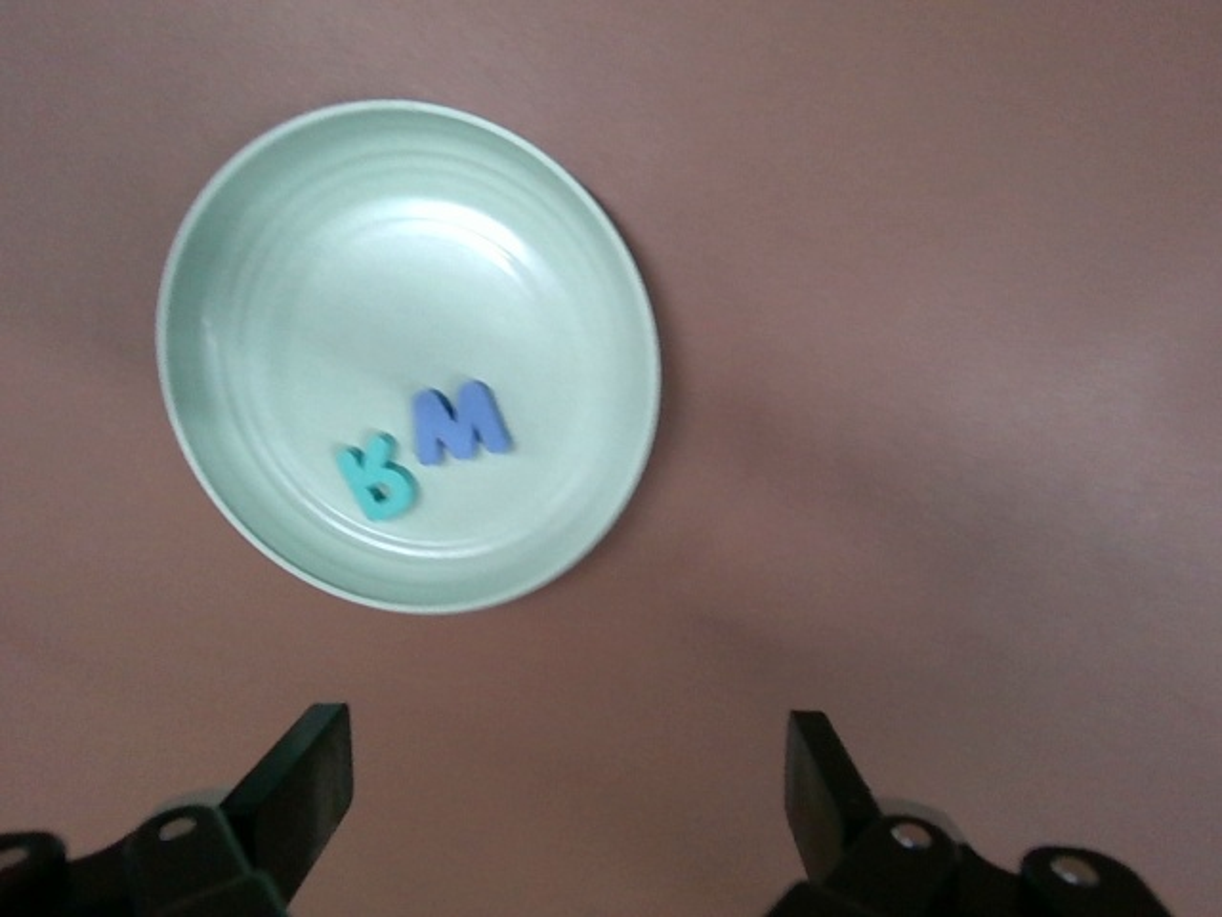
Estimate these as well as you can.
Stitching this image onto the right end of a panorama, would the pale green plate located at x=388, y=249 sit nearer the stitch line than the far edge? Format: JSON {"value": "yes"}
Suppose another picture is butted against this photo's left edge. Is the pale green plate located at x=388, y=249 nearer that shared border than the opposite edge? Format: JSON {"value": "yes"}
